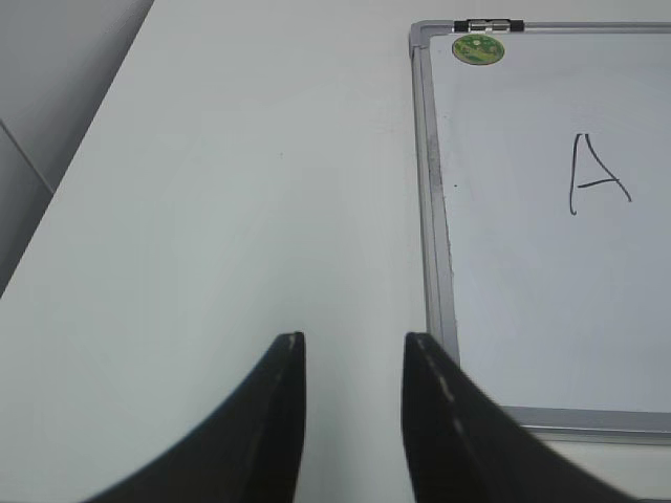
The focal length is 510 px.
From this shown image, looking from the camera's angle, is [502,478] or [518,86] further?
[518,86]

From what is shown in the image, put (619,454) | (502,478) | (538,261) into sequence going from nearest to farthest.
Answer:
(502,478), (619,454), (538,261)

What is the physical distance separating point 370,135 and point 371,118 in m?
0.02

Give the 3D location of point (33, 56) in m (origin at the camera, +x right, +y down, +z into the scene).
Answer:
(-0.286, -0.169, 0.493)

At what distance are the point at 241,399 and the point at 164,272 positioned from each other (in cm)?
33.9

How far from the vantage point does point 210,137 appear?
1.638 feet

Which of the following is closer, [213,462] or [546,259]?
[213,462]

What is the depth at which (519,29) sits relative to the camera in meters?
0.58

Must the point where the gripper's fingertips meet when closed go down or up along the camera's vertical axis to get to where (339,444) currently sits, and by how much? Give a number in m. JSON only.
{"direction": "down", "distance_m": 0.097}

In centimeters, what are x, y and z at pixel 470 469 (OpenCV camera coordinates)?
(1.8, 3.1, 6.9)

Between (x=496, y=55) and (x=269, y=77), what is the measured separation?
24.3cm

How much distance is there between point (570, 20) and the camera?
59.2 cm

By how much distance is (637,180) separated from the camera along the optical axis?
44.4 centimetres

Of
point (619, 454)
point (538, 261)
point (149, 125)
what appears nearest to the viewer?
point (619, 454)

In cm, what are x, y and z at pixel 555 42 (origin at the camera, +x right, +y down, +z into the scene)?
(23.8, -20.9, 56.5)

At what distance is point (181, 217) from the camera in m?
0.44

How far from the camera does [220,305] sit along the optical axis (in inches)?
15.31

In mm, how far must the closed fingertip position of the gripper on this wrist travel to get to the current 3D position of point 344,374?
241

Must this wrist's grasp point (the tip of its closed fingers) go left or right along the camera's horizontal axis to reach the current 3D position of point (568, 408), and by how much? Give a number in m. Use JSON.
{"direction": "right", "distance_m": 0.146}

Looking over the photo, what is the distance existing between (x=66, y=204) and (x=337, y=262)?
0.24 m

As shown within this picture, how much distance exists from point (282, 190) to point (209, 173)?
0.07 m

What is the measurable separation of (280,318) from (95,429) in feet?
0.45

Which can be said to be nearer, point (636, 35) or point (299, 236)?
point (299, 236)

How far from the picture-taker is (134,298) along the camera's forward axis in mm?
395

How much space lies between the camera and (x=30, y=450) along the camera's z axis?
0.33 metres

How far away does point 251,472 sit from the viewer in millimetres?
68

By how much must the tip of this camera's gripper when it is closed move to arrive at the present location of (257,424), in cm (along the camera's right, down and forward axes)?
(-1.5, -0.5, -3.8)
